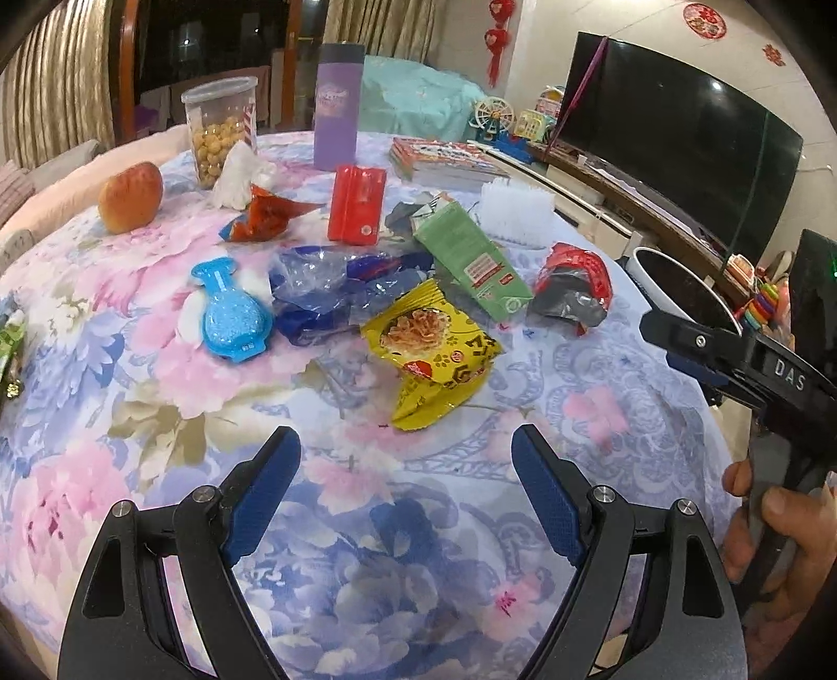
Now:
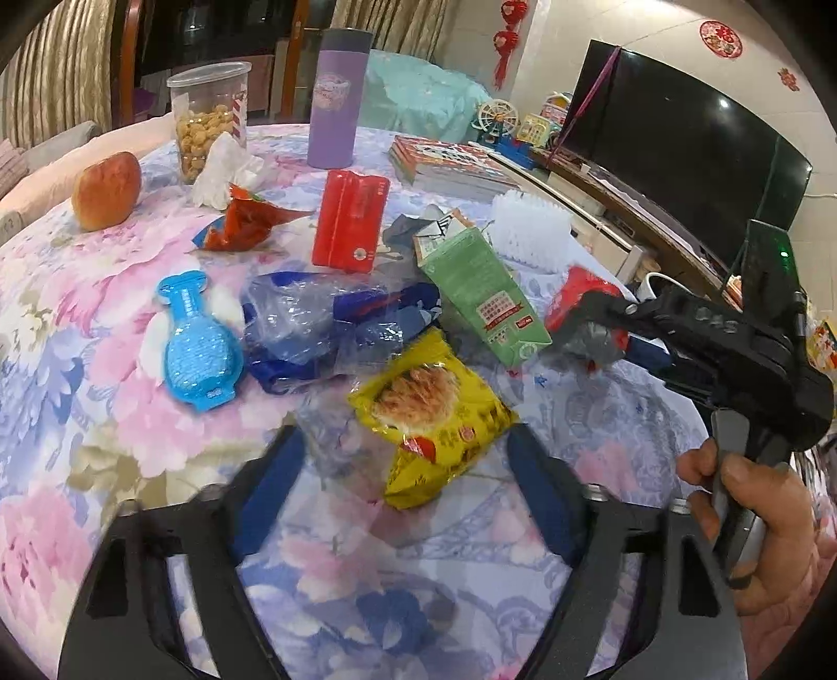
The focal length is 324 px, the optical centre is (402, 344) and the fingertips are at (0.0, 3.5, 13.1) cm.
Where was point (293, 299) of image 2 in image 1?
[313, 266]
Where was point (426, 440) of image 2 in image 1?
[424, 363]
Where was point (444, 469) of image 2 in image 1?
[440, 386]
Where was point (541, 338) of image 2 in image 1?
[523, 294]
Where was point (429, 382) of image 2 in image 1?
[426, 320]
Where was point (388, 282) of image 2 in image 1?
[391, 251]
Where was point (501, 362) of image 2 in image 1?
[491, 317]
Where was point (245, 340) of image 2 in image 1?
[274, 302]
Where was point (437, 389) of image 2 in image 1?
[432, 325]
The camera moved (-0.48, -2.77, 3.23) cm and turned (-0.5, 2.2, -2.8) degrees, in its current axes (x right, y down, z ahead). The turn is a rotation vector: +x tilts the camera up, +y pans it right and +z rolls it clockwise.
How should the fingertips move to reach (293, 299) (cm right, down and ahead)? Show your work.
Same point in image 1: (313, 266)
Lens distortion: too large to triangulate
Depth by eye ≈ 13.3 cm
Right of the camera ≈ -4.7 cm
Down from the camera ≈ -1.9 cm
From the fingertips = (right, down, depth) − fingertips = (-4.7, -1.9, 13.3) − (0.0, 3.5, 13.1) = (-4.7, -5.4, 0.2) cm
Between the fingers? no
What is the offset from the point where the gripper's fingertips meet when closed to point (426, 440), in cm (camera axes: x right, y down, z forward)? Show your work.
Same point in image 1: (424, 363)
Lens distortion: small
Corrected for the turn = (424, 363) rotated by (0.5, -2.2, 2.8) degrees = (411, 361)
Shift in y = 361 − 440 = -79 px
Pixels from centre = 361 − 344 = 17 px
Depth = (focal length × move down − pixels from centre × move ahead) / shift = (324 × (-2.77) − 17 × 3.23) / (-79) = (-897.48 − 54.91) / (-79) = -952.39 / (-79) = 12.1 cm
Right of the camera = (x − centre x) × depth / focal length = (426 − 402) × 12.1 / 324 = 0.9 cm
Down from the camera = (y − centre y) × depth / focal length = (440 − 344) × 12.1 / 324 = 3.6 cm
From the fingertips = (right, down, depth) − fingertips = (0.9, 3.6, 12.1) − (0.0, 3.5, 13.1) = (0.9, 0.1, -1.0) cm
Between the fingers? yes
